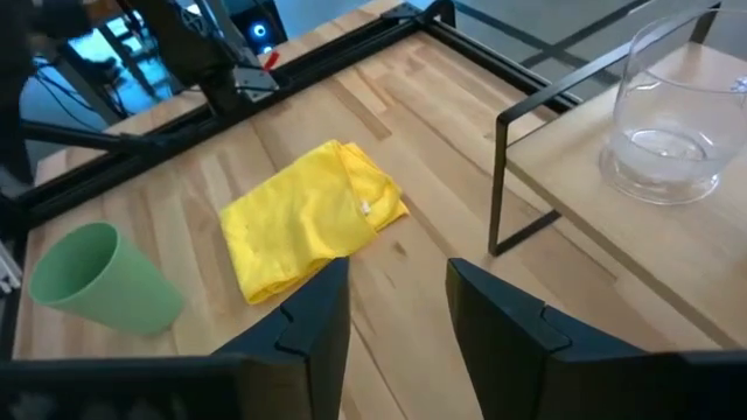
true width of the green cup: 0.083 m
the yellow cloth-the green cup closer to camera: the green cup
